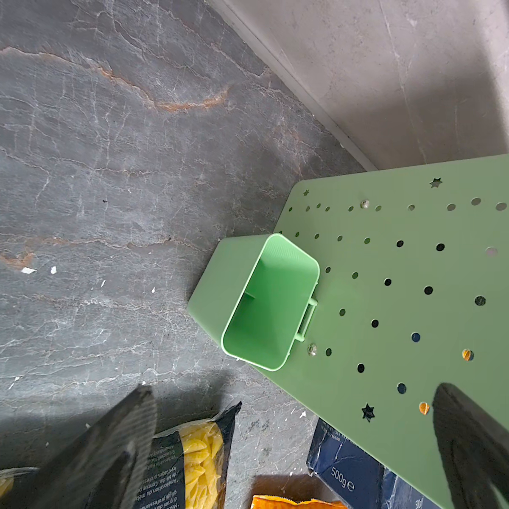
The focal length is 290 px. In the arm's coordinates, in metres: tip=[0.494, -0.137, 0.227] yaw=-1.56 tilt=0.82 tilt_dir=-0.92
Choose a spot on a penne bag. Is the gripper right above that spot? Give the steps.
Penne bag: at (187, 462)
Spot straight below the gripper: (138, 301)
Gap right in the image ≈ 0.028 m
Gap up in the image ≈ -0.126 m
Image right, in the arm's axes = (cos(yaw), sin(yaw)) = (cos(-1.56), sin(-1.56)) = (0.011, -1.000)
Image up, in the arm's axes = (-sin(yaw), cos(yaw)) = (1.000, 0.011)
Move = gap right × image right + gap up × image up = 0.028 × (0.011, -1.000) + (-0.126) × (1.000, 0.011) = (-0.126, -0.029) m
Target = tip + move = (0.494, -0.137) + (-0.126, -0.029) = (0.368, -0.166) m
Distance to move = √((-0.126)² + (-0.029)²) = 0.129 m
Lined up (within 0.02 m)? 0.129 ≥ 0.02, so no
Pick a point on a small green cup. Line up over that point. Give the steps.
Small green cup: at (252, 304)
Spot straight below the gripper: (138, 301)
Gap right in the image ≈ 0.096 m
Gap up in the image ≈ -0.011 m
Image right, in the arm's axes = (cos(yaw), sin(yaw)) = (cos(-1.56), sin(-1.56)) = (0.011, -1.000)
Image up, in the arm's axes = (-sin(yaw), cos(yaw)) = (1.000, 0.011)
Move = gap right × image right + gap up × image up = 0.096 × (0.011, -1.000) + (-0.011) × (1.000, 0.011) = (-0.010, -0.096) m
Target = tip + move = (0.494, -0.137) + (-0.010, -0.096) = (0.484, -0.233) m
Distance to move = √((-0.010)² + (-0.096)²) = 0.097 m
Lined up before the move (within 0.02 m)? 0.097 ≥ 0.02, so no
